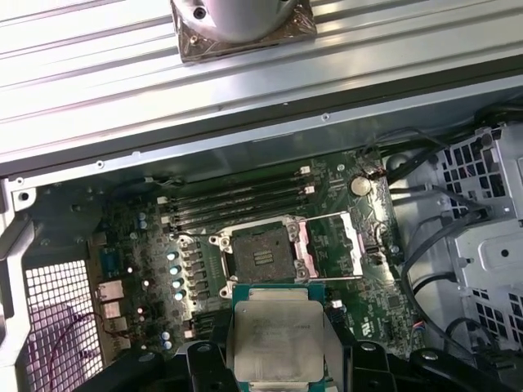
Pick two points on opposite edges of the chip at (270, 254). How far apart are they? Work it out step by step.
Actual size ≈ 5.9 cm
Opposite edges: (234, 259), (292, 252)
Size in the image = √((292 − 234)² + (259 − 252)²) = 58 px
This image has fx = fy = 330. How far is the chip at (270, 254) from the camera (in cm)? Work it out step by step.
Distance = focal length × actual size ÷ size in the image = 330 × 5.9 ÷ 58 = 33.6 cm
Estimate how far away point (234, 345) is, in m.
0.155
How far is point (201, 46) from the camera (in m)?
0.366
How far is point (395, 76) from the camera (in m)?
0.359
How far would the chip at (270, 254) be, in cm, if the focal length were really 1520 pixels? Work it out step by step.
Distance = focal length × actual size ÷ size in the image = 1520 × 5.9 ÷ 58 = 154.6 cm
